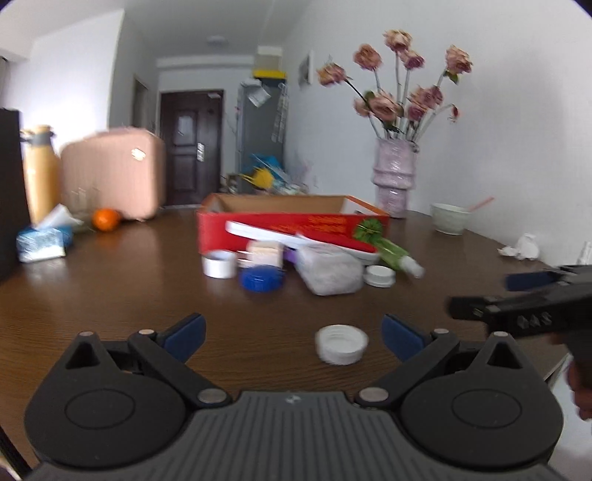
<question>Work out how far the point at <115, 108> is from the camera's viewpoint. Round it.</question>
<answer>226 cm</answer>
<question>Distance of the white cap at <341, 344> from the lens? Round it.</question>
<answer>22 cm</answer>
<question>Of the point at <484, 53> and the point at <185, 25>, which lies nearer to the camera?</question>
<answer>the point at <484, 53></answer>
<question>What depth does the camera see the point at <154, 108> at? Round it.</question>
<answer>380 cm</answer>
<question>closest to cam between the point at <163, 373> and the point at <160, 184>?</question>
<answer>the point at <163, 373></answer>
<question>I want to know how far the point at <135, 325> is from the camera. Round it.</question>
<answer>24 cm</answer>
<question>What's the 3D distance the point at <115, 108> to the white cap at <341, 344>? Round it.</question>
<answer>326 cm</answer>
